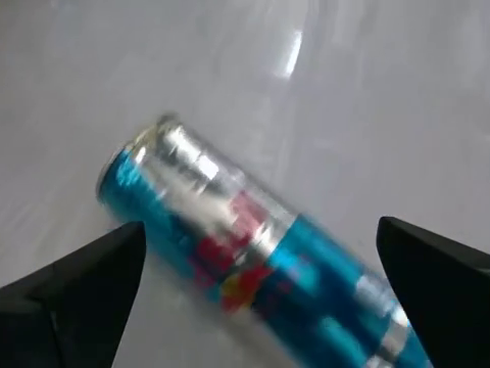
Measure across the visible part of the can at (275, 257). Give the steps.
True size: about 4.5 cm
Edge pixels: (237, 308), (306, 217)
Apparent size = sqrt((306 - 237)^2 + (308 - 217)^2) = 114 px
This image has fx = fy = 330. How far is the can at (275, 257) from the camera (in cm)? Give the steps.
Distance = focal length * true size / apparent size = 330 * 4.5 / 114 = 13.0 cm
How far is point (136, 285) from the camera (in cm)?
9.8
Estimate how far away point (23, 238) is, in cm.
15.8
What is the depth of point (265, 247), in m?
0.122
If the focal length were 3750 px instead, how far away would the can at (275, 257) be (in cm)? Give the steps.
Distance = focal length * true size / apparent size = 3750 * 4.5 / 114 = 148.0 cm
